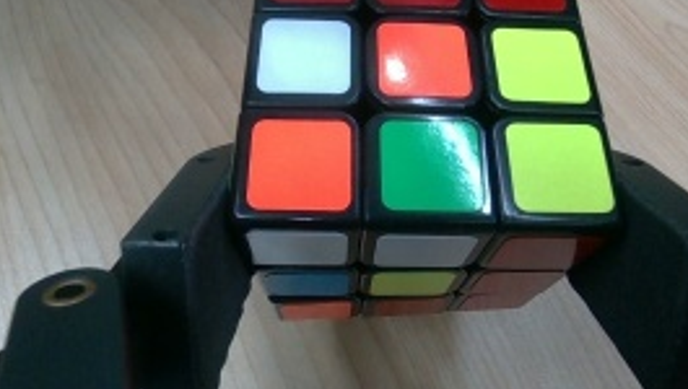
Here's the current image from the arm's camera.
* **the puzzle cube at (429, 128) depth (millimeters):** 74
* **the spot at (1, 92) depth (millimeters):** 186
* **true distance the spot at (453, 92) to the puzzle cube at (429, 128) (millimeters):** 7
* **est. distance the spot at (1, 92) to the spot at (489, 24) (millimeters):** 171
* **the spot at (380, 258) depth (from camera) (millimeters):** 79
